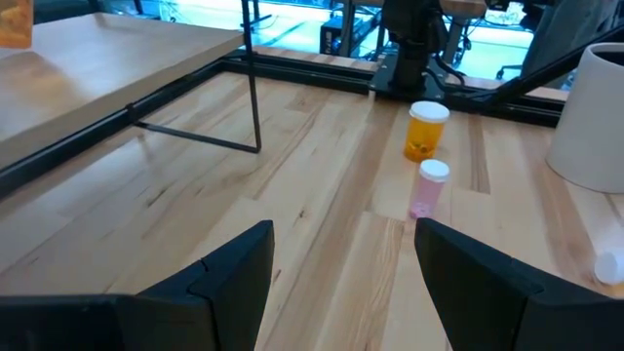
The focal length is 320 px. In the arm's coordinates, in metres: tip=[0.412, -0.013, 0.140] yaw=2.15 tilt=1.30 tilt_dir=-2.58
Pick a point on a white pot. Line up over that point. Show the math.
White pot: pixel (595, 116)
Going straight down, the gripper lands: below the image
Gap right in the image ~ 0.298 m
Gap up in the image ~ 0.239 m
Image right, in the arm's axes = (cos(yaw), sin(yaw)) = (cos(2.15), sin(2.15)) = (-0.547, 0.837)
Image up, in the arm's axes = (-sin(yaw), cos(yaw)) = (-0.837, -0.547)
Move = gap right * image right + gap up * image up = 0.298 * (-0.547, 0.837) + 0.239 * (-0.837, -0.547) = (-0.363, 0.119) m
New position = tip + move = (0.412, -0.013) + (-0.363, 0.119) = (0.049, 0.106) m
Length of the move = sqrt((-0.363)**2 + 0.119**2) = 0.382 m
Lined up to begin with (within 0.02 m)? 0.382 >= 0.02, so no
